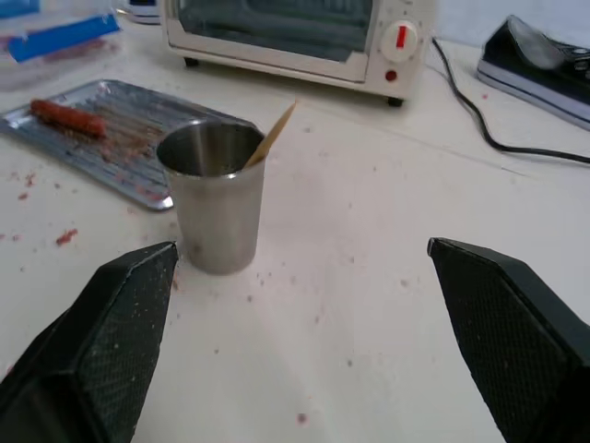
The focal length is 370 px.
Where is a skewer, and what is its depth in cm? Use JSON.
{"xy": [274, 134], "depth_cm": 20.8}
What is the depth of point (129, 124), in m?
0.382
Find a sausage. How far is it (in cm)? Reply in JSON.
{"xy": [67, 117], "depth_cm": 35.6}
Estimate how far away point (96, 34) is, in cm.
49.0
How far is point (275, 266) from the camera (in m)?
0.248
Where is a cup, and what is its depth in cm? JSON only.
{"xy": [213, 198], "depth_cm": 19.4}
